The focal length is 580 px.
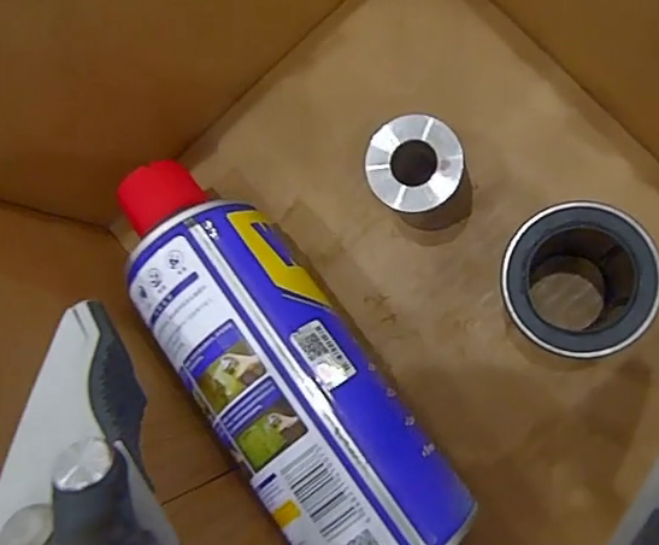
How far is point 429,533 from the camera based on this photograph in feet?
0.626

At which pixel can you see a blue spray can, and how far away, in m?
(294, 387), 0.207 m

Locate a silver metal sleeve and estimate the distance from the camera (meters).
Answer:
(415,166), 0.227 meters

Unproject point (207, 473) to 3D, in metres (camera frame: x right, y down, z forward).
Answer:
(-0.046, 0.076, 0.225)

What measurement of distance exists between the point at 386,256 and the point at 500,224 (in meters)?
0.055

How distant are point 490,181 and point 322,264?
8.8cm

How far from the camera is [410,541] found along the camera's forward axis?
0.189 meters

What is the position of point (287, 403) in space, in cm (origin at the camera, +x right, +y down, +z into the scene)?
(-1.5, 4.6, 20.6)

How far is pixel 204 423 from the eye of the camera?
0.247 meters

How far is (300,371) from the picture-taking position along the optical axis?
20.9 centimetres

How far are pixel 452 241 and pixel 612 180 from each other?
0.254 ft

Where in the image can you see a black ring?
(583, 277)

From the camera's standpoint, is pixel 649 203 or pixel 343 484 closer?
pixel 343 484

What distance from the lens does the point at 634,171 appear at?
0.236m

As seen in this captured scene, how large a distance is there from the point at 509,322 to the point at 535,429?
0.158 feet

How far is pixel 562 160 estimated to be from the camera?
0.247m

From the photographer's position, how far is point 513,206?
252 mm

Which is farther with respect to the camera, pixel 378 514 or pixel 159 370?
pixel 159 370

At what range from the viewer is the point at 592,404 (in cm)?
23.3
